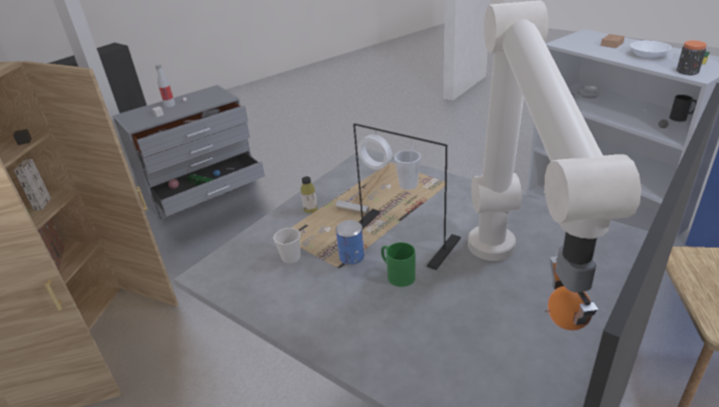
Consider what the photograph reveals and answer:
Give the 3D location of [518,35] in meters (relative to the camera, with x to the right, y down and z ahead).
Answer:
(0.322, -0.341, 1.043)

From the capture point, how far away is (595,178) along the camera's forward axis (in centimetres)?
77.7

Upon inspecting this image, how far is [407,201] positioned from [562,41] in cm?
133.1

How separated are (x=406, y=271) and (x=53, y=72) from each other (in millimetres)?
1434

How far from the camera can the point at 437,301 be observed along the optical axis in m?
1.348

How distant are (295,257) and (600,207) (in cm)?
92.2

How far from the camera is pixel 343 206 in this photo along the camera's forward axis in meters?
1.703

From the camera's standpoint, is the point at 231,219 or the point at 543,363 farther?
the point at 231,219

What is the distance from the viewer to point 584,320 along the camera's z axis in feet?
3.008

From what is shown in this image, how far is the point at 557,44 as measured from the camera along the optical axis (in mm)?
2427

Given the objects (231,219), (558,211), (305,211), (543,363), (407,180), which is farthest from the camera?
(231,219)

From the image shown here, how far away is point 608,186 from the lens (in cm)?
77.6

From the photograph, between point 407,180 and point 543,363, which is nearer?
point 543,363

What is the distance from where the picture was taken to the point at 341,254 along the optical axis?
4.847 feet

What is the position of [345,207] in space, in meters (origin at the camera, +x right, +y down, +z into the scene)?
(-0.047, 0.013, 1.701)

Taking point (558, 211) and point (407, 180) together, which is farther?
point (407, 180)

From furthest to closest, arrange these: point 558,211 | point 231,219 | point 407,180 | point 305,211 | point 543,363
point 231,219, point 305,211, point 407,180, point 543,363, point 558,211

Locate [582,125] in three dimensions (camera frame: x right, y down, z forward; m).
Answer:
(0.374, -0.130, 0.866)

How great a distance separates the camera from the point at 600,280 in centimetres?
136.5

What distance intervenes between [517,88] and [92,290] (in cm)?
219.8

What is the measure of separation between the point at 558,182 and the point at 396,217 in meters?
0.874

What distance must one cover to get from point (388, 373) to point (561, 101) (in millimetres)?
686

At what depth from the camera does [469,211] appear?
1.662 metres
